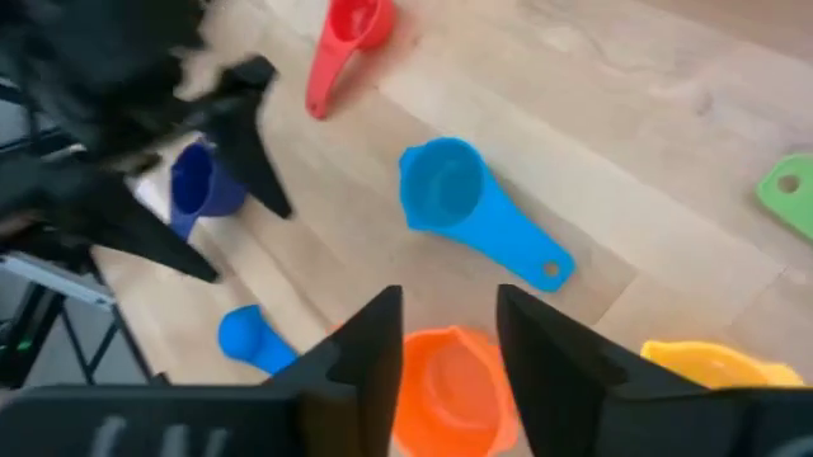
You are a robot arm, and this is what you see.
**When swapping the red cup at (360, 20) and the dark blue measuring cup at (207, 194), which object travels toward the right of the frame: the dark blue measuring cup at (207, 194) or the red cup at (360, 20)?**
The dark blue measuring cup.

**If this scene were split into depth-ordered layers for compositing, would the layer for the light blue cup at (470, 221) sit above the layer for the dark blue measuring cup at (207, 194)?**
Yes.

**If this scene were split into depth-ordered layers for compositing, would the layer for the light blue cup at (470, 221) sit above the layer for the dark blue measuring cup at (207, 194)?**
Yes.

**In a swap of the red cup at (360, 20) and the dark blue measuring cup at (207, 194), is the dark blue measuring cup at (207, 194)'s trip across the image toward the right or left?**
Right.

